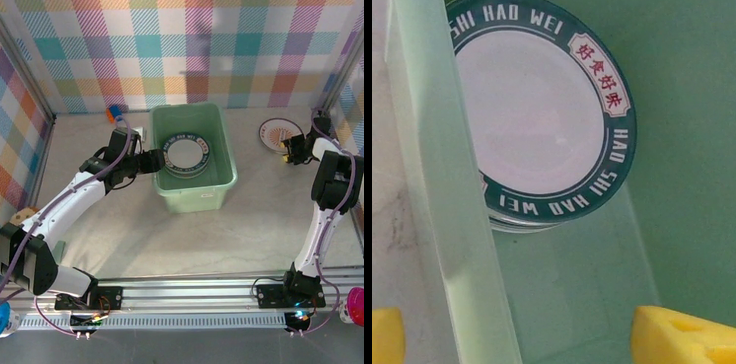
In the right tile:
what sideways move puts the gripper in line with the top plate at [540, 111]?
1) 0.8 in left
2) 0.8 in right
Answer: 2
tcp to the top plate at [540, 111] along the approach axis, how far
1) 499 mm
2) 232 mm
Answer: 2
